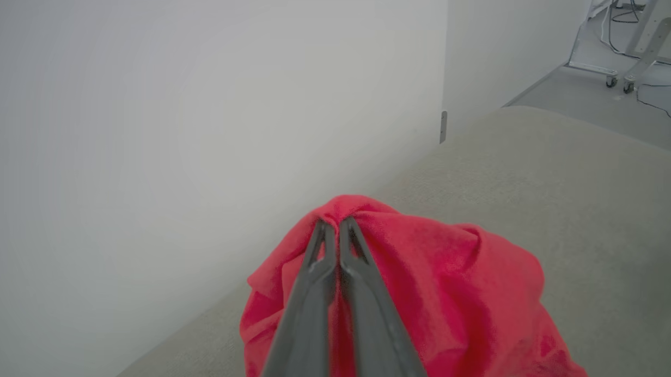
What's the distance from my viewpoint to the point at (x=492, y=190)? Its depth is about 0.458 meters.
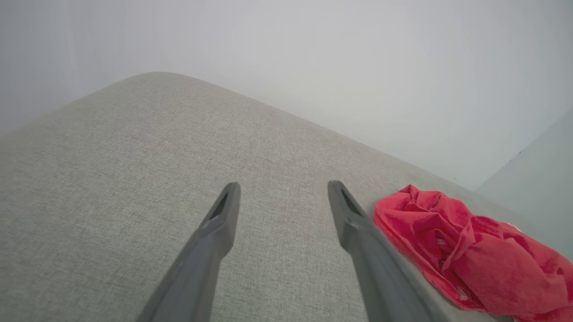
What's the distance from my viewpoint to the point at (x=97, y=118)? Its depth is about 0.257 meters.
